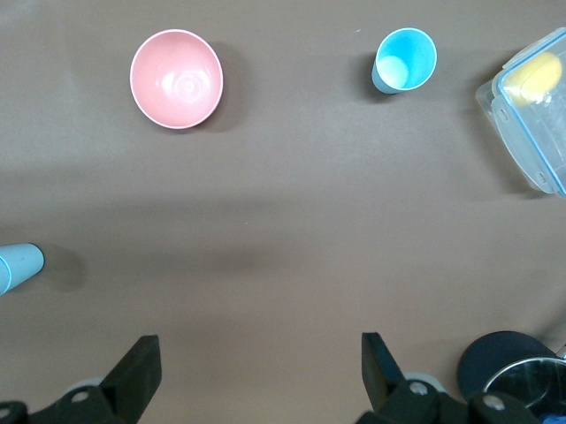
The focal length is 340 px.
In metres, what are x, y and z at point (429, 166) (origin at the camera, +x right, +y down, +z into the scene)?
(0.225, -0.073, 0.532)

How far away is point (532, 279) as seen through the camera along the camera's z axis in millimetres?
551

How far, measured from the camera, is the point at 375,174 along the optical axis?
21.20 inches

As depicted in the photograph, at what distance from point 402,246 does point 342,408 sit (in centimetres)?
31.4

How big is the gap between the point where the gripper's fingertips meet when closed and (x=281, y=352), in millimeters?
468

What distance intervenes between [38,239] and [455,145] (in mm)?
708

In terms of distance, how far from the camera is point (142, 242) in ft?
1.892

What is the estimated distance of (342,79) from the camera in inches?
20.41

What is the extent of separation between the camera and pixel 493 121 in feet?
1.646

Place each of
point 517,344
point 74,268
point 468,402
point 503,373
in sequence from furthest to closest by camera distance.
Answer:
point 74,268
point 517,344
point 503,373
point 468,402

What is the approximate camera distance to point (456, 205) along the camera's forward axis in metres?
0.539

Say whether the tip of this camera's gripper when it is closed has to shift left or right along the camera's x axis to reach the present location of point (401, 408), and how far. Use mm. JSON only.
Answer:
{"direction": "right", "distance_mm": 43}

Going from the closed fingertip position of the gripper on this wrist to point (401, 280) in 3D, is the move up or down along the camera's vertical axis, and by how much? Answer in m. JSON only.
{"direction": "down", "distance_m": 0.051}

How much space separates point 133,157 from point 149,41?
7.01 inches

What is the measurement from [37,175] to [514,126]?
2.413 ft

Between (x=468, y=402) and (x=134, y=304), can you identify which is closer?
(x=468, y=402)

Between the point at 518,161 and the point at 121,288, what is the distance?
665 mm

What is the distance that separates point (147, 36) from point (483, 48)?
1.663ft

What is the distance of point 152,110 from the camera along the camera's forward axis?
50.4cm

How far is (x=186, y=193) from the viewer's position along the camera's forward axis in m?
0.559

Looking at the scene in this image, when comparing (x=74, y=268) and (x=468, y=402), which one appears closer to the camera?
(x=468, y=402)

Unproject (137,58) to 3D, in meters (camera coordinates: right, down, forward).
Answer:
(-0.209, -0.219, 0.480)

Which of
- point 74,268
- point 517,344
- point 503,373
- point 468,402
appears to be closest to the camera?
point 468,402

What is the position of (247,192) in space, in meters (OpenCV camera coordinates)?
(-0.061, -0.034, 0.553)

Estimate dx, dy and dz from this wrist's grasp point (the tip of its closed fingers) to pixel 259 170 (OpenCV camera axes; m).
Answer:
(-0.030, -0.129, 0.383)

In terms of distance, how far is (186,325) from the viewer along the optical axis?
59.7cm
